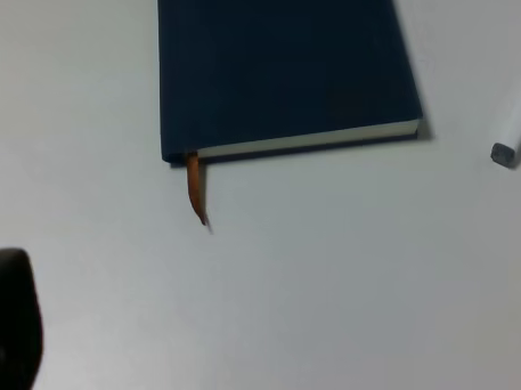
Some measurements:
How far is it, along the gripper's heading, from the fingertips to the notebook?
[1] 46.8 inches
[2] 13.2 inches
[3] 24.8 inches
2
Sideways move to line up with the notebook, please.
left 0.6 inches
